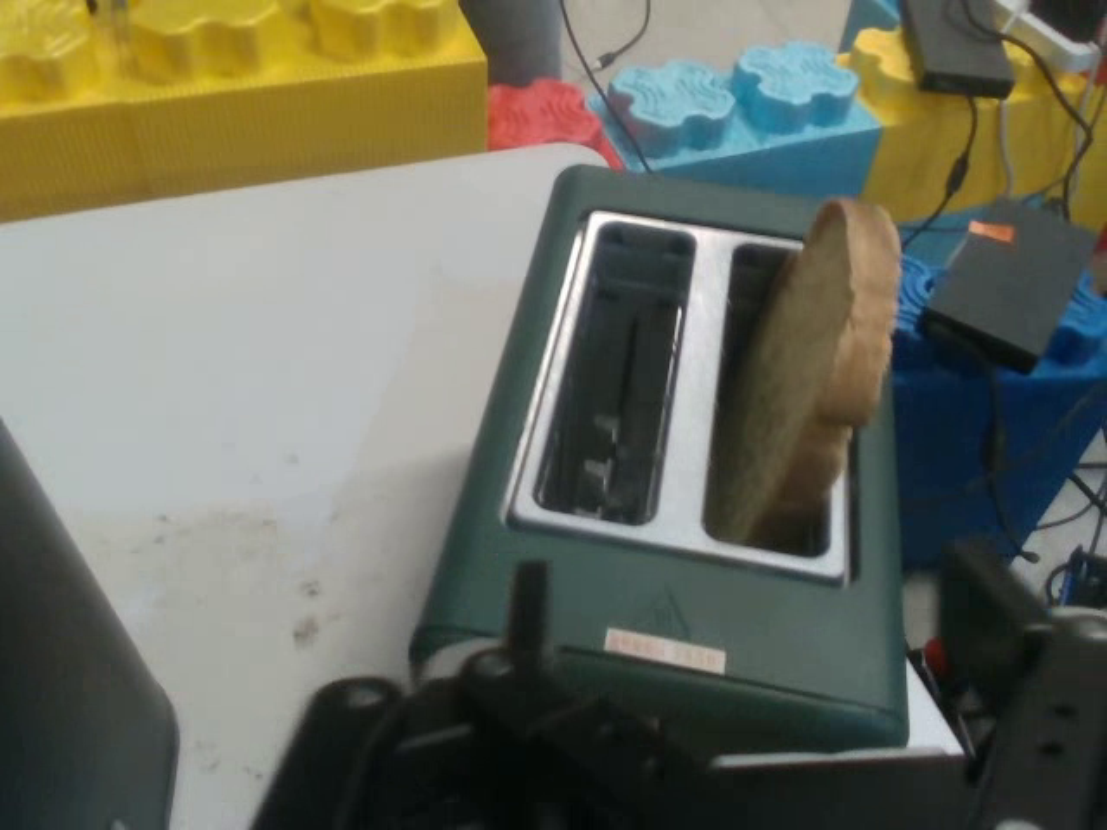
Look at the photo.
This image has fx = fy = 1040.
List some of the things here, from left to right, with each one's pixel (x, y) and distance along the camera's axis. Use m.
1. dark gray plastic object: [89, 739]; 0.312 m
2. yellow toy block: [156, 97]; 0.849 m
3. red toy block: [543, 111]; 1.069 m
4. green toaster: [590, 459]; 0.410 m
5. light blue toy block: [787, 120]; 1.118 m
6. bread slice: [815, 362]; 0.298 m
7. yellow toy block: [922, 134]; 1.175 m
8. light blue toy block: [936, 246]; 1.281 m
9. dark blue toy block: [943, 407]; 0.924 m
10. black power adapter: [950, 54]; 1.148 m
11. black power adapter: [1016, 272]; 0.905 m

